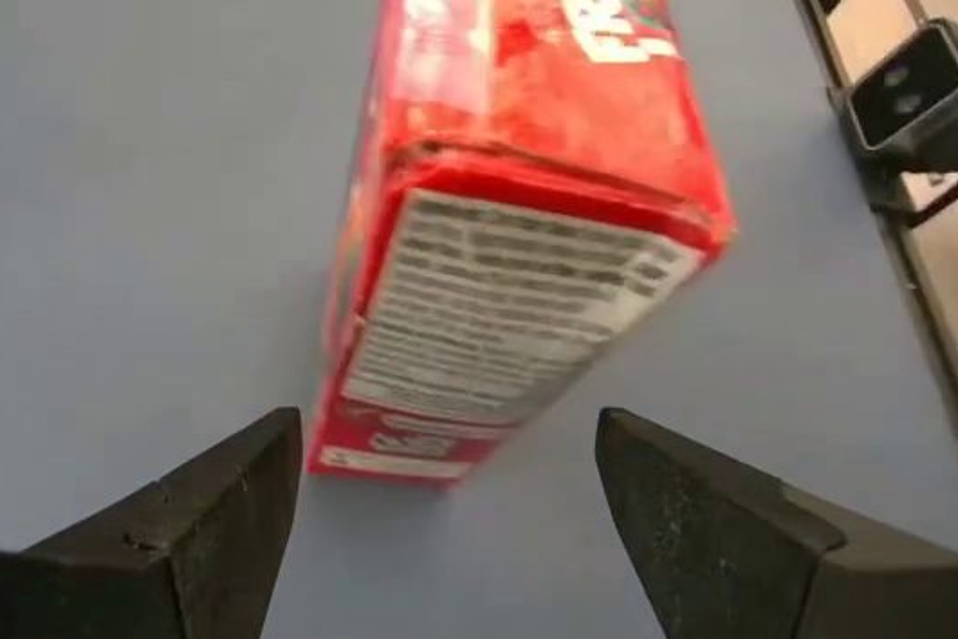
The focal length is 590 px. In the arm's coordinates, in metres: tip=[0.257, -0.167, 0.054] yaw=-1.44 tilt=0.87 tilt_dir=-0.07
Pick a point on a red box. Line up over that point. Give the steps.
Red box: pixel (560, 69)
Spot straight below the gripper: (452, 432)
Gap right in the image ≈ -0.006 m, ignoring height (the point only appears right of the landing spot because of the viewpoint)
Gap up in the image ≈ 0.021 m
Image right, in the arm's axes = (cos(yaw), sin(yaw)) = (cos(-1.44), sin(-1.44)) = (0.130, -0.991)
Image up, in the arm's axes = (-sin(yaw), cos(yaw)) = (0.991, 0.130)
Move = gap right × image right + gap up × image up = -0.006 × (0.130, -0.991) + 0.021 × (0.991, 0.130) = (0.020, 0.009) m
Goal = tip + move = (0.257, -0.167) + (0.020, 0.009) = (0.277, -0.158) m
Distance to move = √(0.020² + 0.009²) = 0.022 m
Lined up to begin with (within 0.02 m)? 0.022 ≥ 0.02, so no
